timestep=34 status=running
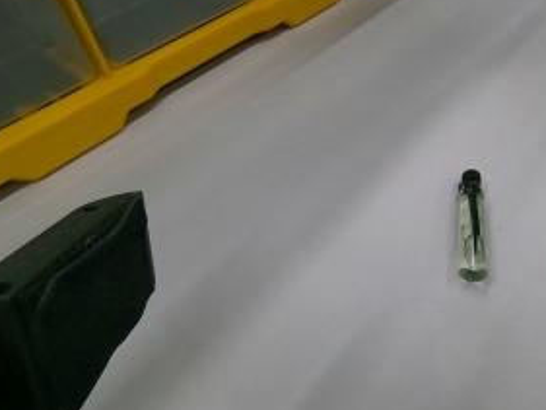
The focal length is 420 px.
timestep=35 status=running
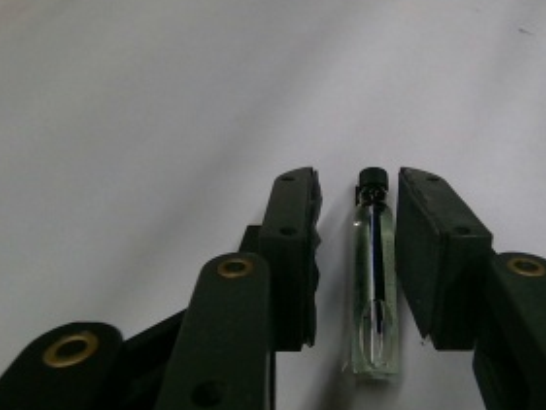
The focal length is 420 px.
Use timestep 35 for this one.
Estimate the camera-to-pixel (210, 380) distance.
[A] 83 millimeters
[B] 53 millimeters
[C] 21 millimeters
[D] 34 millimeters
B
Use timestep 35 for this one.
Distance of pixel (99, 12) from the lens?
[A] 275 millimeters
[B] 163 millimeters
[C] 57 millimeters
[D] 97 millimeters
B
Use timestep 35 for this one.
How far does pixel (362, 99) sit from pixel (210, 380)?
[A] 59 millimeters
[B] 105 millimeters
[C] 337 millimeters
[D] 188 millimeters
B
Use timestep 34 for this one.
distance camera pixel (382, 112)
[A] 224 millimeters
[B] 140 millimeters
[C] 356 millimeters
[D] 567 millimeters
A
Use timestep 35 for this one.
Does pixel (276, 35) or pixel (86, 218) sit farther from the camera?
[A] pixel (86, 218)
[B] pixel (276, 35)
B
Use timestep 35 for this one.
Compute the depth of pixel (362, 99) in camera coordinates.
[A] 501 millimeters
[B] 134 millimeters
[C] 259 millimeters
B
